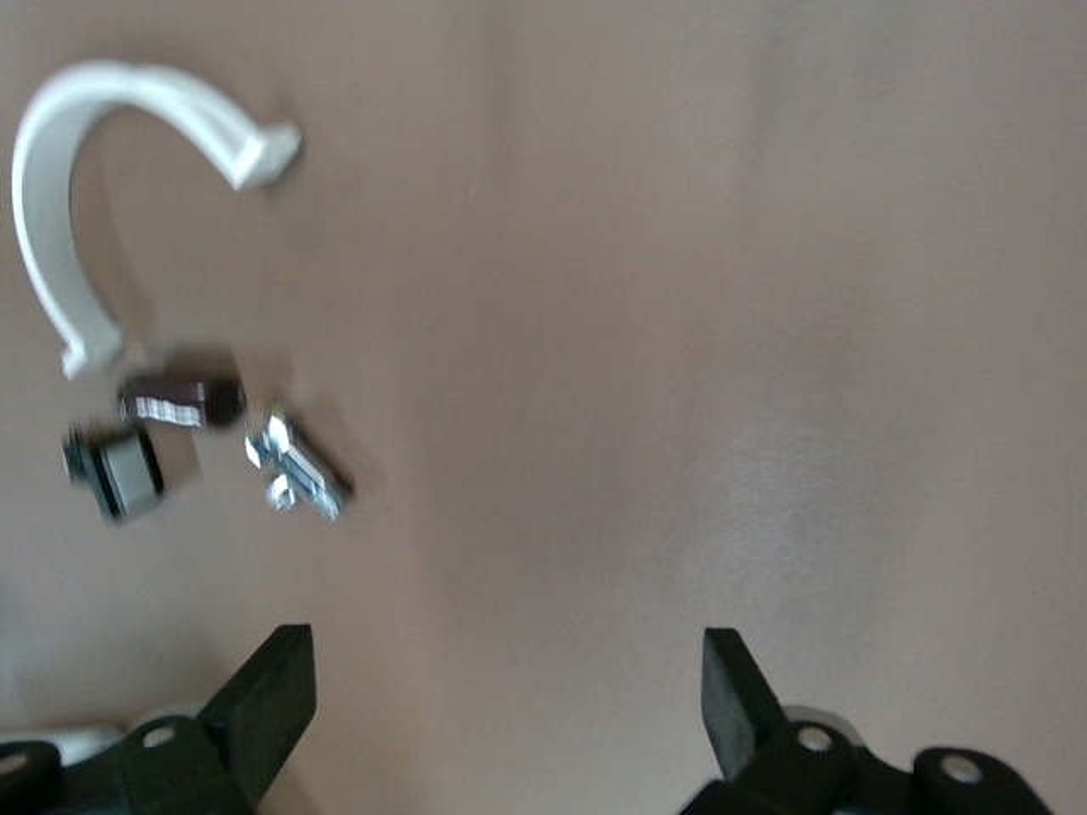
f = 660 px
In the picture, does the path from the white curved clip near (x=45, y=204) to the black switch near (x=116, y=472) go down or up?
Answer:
down
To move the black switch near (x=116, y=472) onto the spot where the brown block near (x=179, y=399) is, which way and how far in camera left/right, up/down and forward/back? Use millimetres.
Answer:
62 to the right, 42 up and 44 back
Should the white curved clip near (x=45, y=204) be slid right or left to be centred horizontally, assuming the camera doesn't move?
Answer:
right
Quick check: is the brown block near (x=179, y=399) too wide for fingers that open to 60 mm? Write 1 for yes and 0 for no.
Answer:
0
